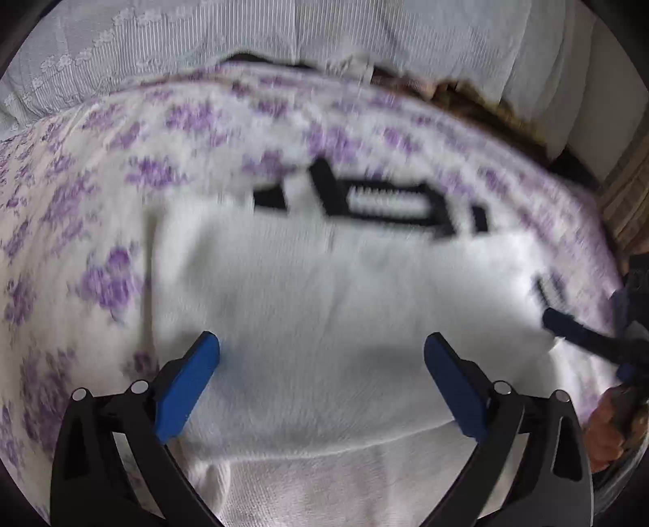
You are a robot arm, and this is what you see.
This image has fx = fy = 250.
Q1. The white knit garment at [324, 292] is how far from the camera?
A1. 125 millimeters

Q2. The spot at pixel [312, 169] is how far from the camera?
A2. 179 millimeters

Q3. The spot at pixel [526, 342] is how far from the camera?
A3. 133 millimeters

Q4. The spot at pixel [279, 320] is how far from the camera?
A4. 113 millimeters

